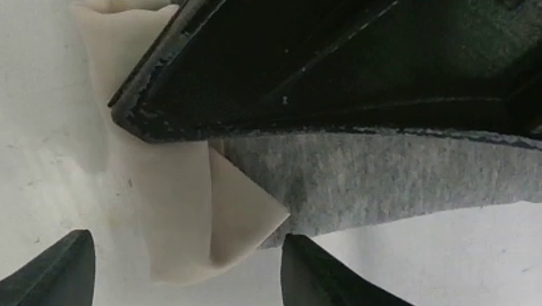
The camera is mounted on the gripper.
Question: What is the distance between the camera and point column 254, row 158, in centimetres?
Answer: 15.9 cm.

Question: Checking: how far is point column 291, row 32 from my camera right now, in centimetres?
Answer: 10.6 cm.

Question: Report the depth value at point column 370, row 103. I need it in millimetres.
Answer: 118 mm.

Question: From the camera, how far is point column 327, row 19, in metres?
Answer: 0.104 m.

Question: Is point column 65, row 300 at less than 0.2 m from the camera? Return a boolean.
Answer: True

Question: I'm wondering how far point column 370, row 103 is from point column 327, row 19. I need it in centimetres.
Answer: 2.2 cm.

